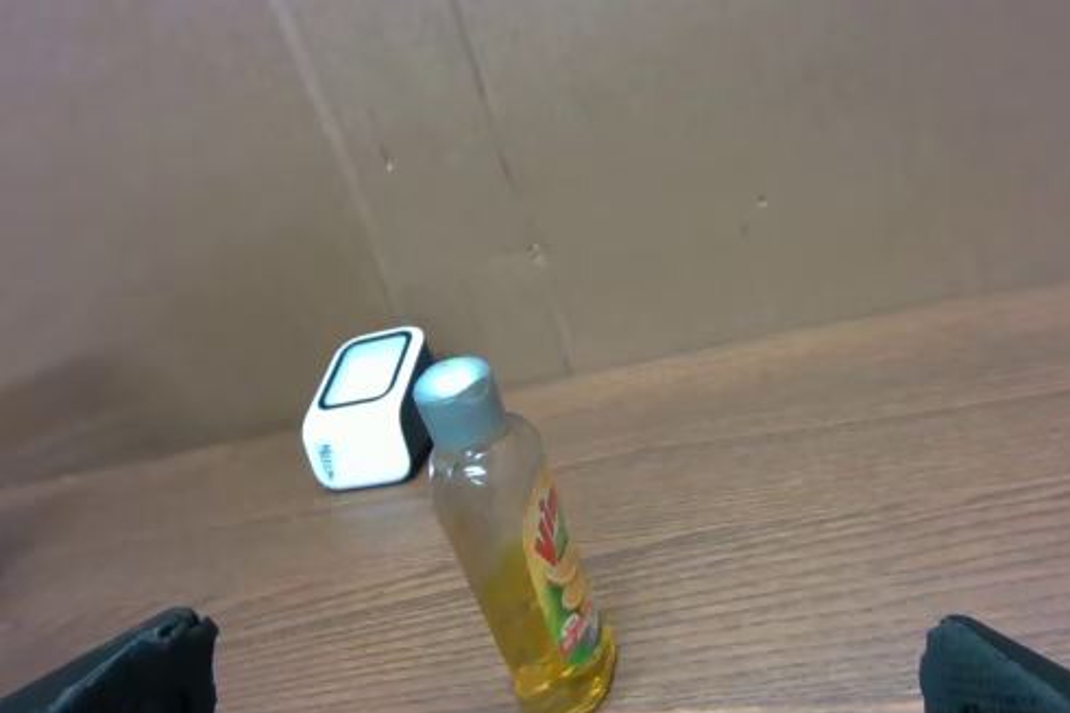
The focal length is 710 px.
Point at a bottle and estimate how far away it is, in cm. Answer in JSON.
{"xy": [497, 509], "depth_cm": 27.4}
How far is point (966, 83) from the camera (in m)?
0.510
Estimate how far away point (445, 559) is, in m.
0.452
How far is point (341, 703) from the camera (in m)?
0.362
